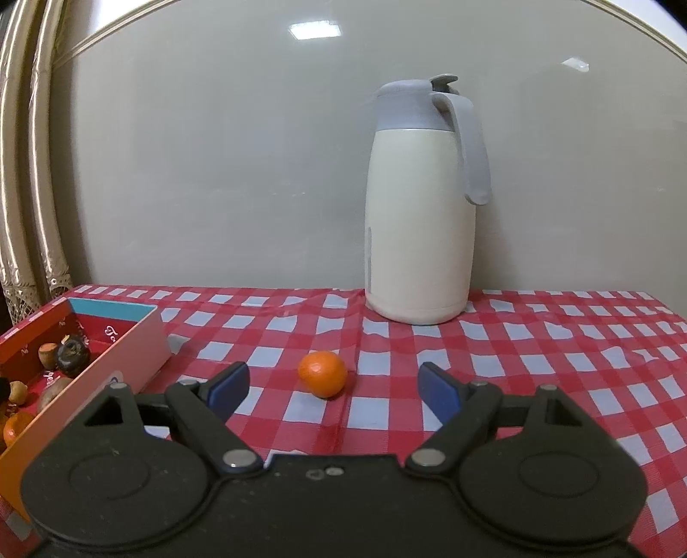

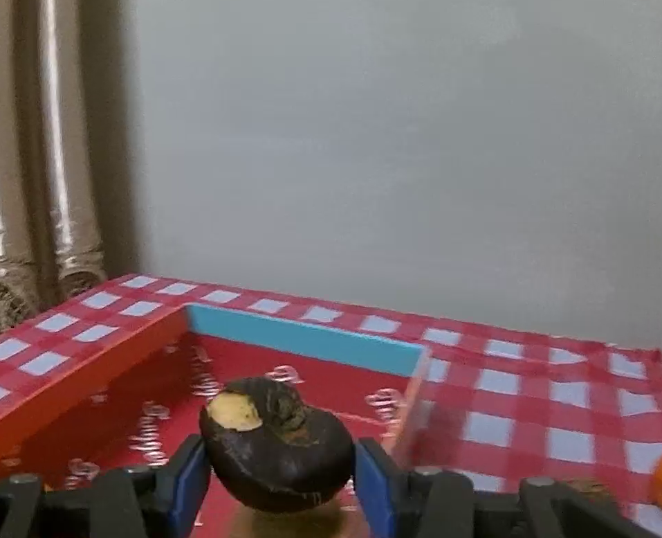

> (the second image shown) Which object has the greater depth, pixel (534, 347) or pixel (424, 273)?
Pixel (424, 273)
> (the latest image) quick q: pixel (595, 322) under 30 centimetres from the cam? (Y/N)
N
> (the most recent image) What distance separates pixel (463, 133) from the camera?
47.0 centimetres
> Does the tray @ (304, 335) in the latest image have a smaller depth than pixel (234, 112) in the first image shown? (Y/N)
Y
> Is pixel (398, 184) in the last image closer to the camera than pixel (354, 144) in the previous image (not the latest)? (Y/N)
N
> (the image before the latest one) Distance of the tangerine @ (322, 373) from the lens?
23.5 centimetres
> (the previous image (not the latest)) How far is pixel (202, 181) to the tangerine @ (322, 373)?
38.7 centimetres
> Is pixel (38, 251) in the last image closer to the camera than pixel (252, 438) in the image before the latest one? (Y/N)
N
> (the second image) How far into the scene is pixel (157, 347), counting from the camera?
31.5 centimetres
